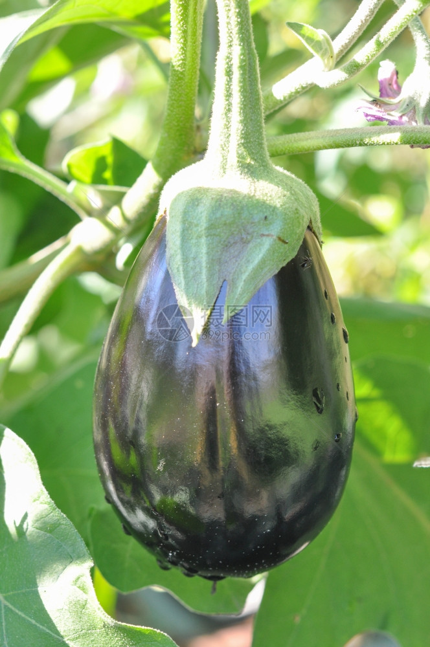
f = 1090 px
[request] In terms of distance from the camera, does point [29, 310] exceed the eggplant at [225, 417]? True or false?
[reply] True.
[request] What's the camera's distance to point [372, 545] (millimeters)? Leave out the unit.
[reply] 579
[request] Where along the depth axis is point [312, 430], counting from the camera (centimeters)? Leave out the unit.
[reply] 40.7
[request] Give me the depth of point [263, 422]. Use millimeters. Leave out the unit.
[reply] 400
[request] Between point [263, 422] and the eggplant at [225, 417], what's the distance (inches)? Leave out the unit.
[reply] 0.6
